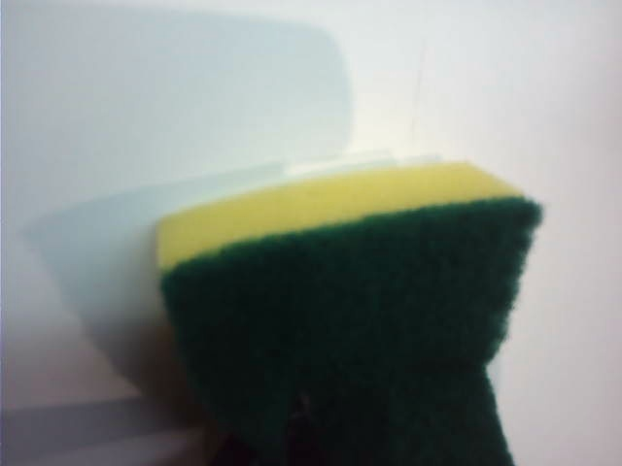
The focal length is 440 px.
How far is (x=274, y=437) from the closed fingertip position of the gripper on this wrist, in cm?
1.3

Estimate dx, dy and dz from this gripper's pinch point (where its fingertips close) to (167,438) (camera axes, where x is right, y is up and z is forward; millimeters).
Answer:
(-24, -7, 3)

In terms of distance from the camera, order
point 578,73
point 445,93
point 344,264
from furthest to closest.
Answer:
1. point 578,73
2. point 445,93
3. point 344,264

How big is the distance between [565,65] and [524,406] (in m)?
0.11

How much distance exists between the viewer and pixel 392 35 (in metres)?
0.10

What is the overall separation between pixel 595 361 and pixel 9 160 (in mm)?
187

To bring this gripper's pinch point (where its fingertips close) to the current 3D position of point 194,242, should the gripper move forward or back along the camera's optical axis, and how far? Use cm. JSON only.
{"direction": "back", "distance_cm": 2.0}

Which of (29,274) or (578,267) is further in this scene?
(578,267)

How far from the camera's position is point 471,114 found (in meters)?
0.12

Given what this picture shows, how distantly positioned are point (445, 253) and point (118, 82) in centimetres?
6.9

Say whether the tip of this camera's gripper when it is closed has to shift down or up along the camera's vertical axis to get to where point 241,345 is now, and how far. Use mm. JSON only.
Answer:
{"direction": "up", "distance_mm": 20}

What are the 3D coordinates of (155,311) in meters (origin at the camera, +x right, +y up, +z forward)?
(-0.034, -0.016, 0.092)

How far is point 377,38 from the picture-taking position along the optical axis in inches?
4.08

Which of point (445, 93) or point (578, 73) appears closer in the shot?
point (445, 93)

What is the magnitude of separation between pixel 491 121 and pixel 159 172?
0.09m

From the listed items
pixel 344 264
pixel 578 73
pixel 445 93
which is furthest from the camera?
pixel 578 73

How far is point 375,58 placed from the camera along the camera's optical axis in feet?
0.34

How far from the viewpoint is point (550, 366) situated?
152mm

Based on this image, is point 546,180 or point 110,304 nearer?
point 110,304

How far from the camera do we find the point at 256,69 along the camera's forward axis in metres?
0.09

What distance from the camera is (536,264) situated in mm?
140

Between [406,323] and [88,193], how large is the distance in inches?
2.53

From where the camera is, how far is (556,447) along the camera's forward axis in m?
0.16

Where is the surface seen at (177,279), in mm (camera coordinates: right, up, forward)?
(-24, -7, 74)

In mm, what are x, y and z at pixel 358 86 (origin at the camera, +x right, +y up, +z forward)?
(9, 35, 103)

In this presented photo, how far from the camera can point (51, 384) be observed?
3.38 inches
